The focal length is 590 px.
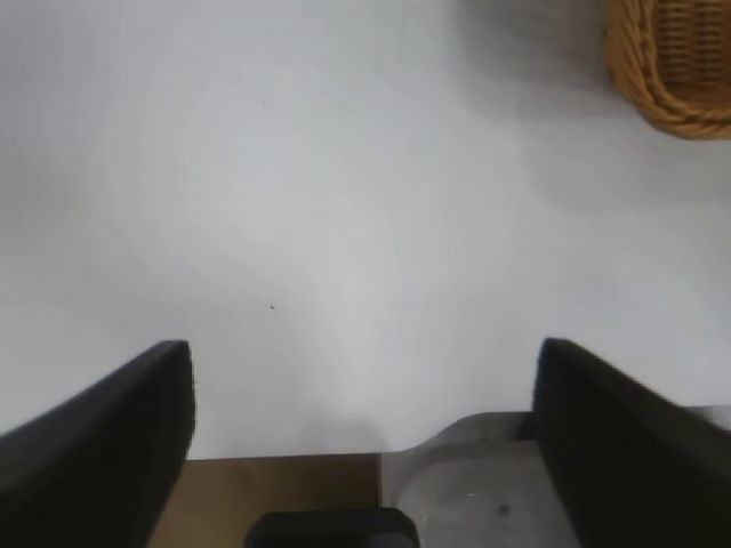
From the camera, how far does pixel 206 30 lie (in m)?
0.347

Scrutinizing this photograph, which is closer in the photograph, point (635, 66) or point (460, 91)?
point (635, 66)

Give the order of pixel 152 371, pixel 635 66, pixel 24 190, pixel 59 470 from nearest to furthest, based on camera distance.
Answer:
pixel 59 470 → pixel 152 371 → pixel 635 66 → pixel 24 190

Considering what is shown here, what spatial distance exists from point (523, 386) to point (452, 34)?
0.217 metres

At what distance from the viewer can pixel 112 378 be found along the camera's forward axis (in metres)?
0.100

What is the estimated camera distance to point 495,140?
357 mm

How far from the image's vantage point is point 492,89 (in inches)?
14.00

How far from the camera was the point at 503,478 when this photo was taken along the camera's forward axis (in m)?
0.365

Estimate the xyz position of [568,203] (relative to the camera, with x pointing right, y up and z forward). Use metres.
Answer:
(0.119, 0.033, 0.360)

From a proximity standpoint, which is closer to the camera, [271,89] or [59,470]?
[59,470]

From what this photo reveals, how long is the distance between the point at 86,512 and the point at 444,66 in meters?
0.322

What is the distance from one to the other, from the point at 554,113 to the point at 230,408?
0.264 m

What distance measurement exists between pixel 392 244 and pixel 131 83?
0.179 metres

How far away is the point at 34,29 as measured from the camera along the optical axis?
1.122ft

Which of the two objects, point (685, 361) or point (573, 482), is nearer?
point (573, 482)

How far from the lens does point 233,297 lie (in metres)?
0.352

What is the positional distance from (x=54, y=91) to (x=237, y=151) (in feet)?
0.358

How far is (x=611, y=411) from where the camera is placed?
0.092m

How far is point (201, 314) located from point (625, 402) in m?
0.296

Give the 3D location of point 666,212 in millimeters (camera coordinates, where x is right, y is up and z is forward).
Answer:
(180, 28, 363)

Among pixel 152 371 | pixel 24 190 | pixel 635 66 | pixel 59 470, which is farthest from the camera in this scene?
pixel 24 190

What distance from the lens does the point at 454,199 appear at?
1.170ft

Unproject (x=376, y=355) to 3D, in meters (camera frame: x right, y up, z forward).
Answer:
(0.002, -0.059, 0.357)
